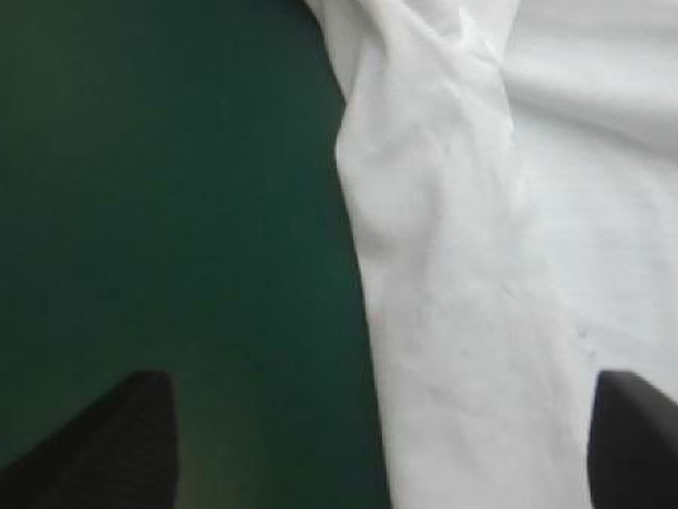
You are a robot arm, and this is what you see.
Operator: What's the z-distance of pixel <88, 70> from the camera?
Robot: 9.9 in
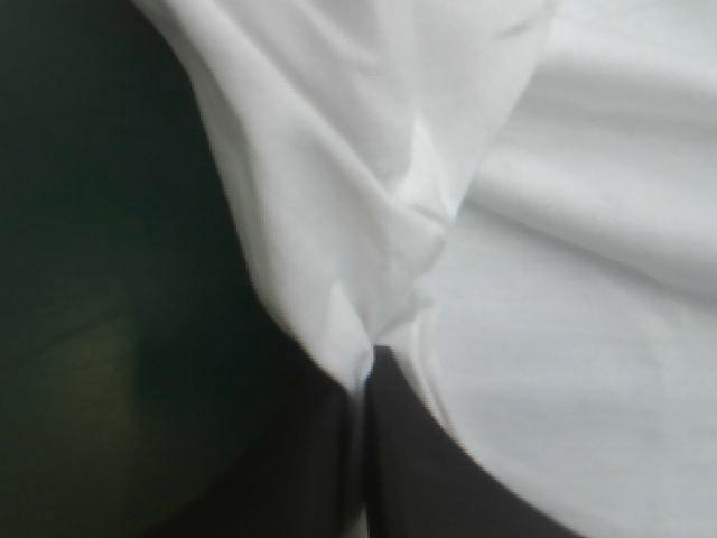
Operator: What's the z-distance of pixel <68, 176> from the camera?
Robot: 4.6 in
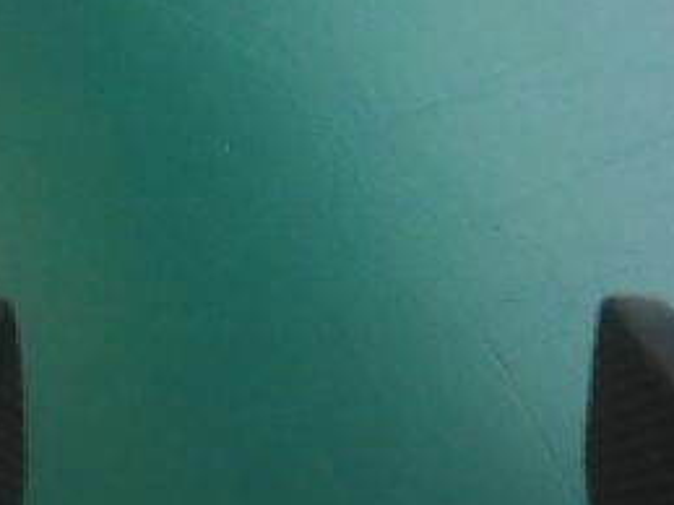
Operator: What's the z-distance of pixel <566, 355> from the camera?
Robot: 16.1 in
